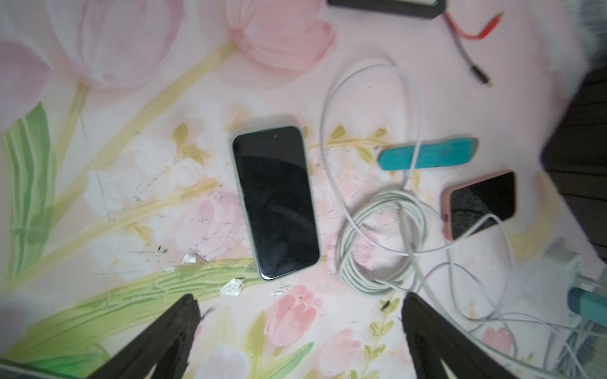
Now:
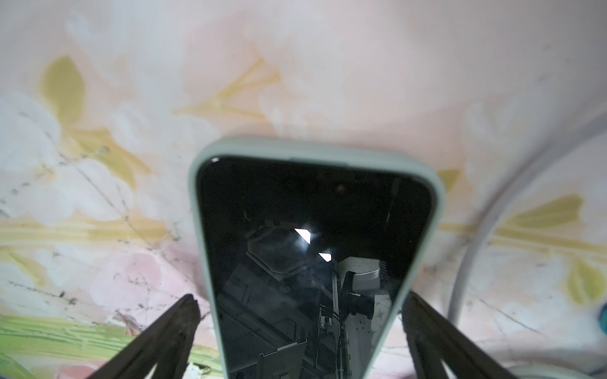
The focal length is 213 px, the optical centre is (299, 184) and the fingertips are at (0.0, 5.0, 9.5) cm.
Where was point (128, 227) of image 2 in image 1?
[200, 186]
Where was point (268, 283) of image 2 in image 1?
[260, 189]
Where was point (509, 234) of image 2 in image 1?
[331, 143]
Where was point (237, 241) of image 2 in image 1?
[247, 172]
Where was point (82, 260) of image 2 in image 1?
[175, 216]
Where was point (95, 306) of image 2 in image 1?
[177, 251]
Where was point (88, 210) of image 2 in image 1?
[182, 183]
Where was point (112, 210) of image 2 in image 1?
[193, 179]
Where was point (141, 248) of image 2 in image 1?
[205, 196]
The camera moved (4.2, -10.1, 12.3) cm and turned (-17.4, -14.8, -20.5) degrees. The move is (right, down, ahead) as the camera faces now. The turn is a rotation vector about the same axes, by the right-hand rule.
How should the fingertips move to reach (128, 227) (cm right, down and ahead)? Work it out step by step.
Match in image 1: (200, 186)
Lens distortion: small
Without the rotation = (200, 186) rotated by (17.4, 14.8, 20.5) degrees = (273, 98)
Parallax in x = 273 − 128 = 145 px
Pixels from centre = 273 − 299 = -26 px
Depth = (focal length × move right − pixels from centre × move ahead) ÷ parallax = (213 × 4.2 − (-26) × 12.3) ÷ 145 = (894.6 − (-319.8)) ÷ 145 = 1214.4 ÷ 145 = 8.4 cm
Right of the camera = (x − centre x) × depth ÷ focal length = (128 − 299) × 8.4 ÷ 213 = -6.7 cm
Down from the camera = (y − centre y) × depth ÷ focal length = (227 − 184) × 8.4 ÷ 213 = 1.7 cm
Offset = (right, down, depth) − fingertips = (-6.7, 1.7, 8.4) − (0.0, 5.0, 9.5) = (-6.7, -3.3, -1.1) cm
If I closed now, would that point be between the fingertips? no
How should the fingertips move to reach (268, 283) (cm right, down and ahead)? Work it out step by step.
Match in image 1: (260, 189)
Lens distortion: small
Without the rotation = (260, 189) rotated by (17.4, 14.8, 20.5) degrees = (327, 119)
Parallax in y = 119 − 283 = -164 px
Pixels from centre = 119 − 184 = -65 px
Depth = (focal length × move down − pixels from centre × move ahead) ÷ parallax = (213 × (-10.1) − (-65) × 12.3) ÷ (-164) = (-2151.3 − (-799.5)) ÷ (-164) = -1351.8 ÷ (-164) = 8.2 cm
Right of the camera ≈ -1.2 cm
Down from the camera ≈ 3.6 cm
Offset = (right, down, depth) − fingertips = (-1.2, 3.6, 8.2) − (0.0, 5.0, 9.5) = (-1.2, -1.4, -1.3) cm
If I closed now, would that point be between the fingertips? no
